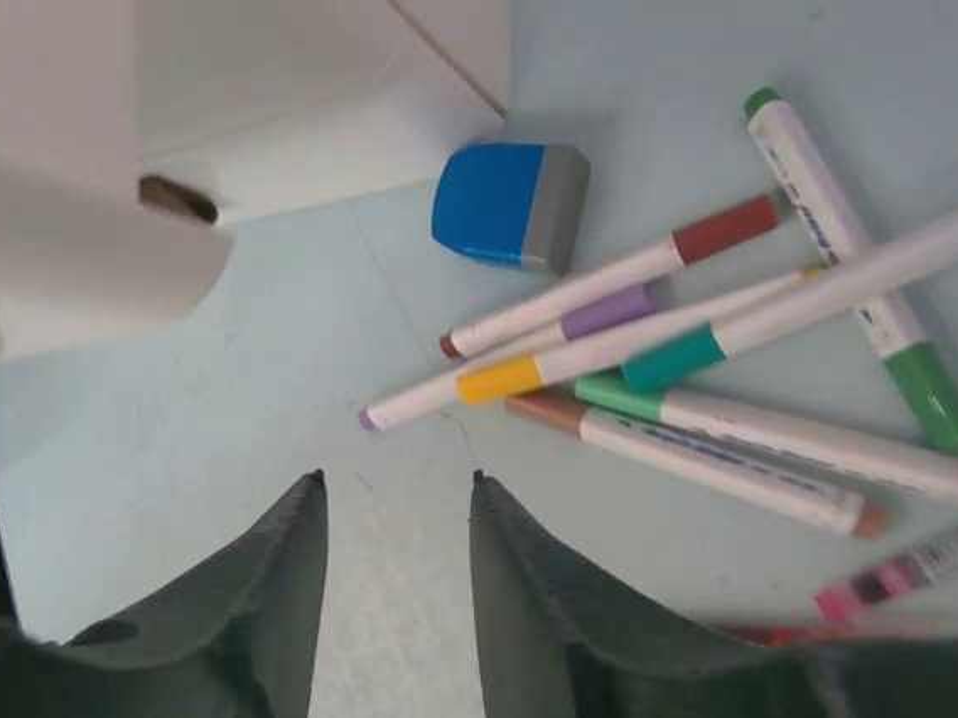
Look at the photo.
Check whether the width of the blue eraser is under 0.98 inches. Yes or no? No.
